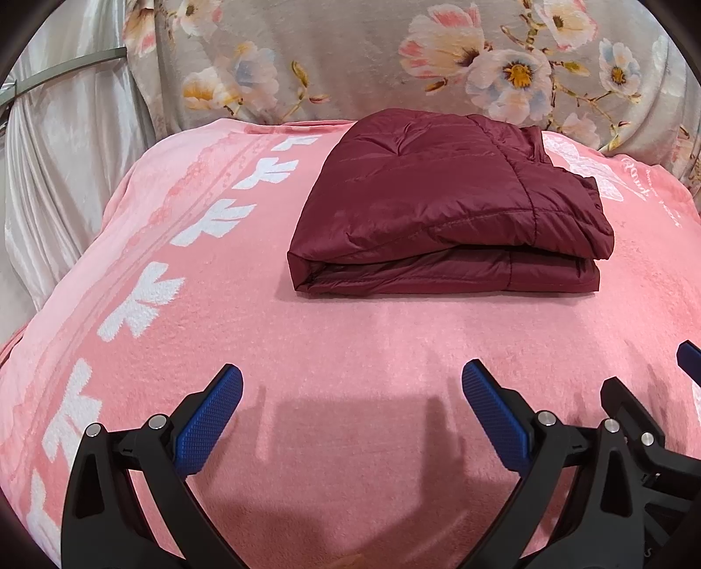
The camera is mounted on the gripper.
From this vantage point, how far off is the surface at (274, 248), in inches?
It's 9.4 in away.
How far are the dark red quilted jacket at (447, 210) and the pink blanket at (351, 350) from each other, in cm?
I get 9.7 cm.
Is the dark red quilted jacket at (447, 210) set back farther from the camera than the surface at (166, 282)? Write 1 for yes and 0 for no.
0
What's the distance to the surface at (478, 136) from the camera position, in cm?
The depth is 21.6 cm.
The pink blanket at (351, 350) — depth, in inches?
The camera is 6.0 in from the pink blanket at (351, 350).
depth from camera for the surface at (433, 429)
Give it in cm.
11.3 cm, roughly.
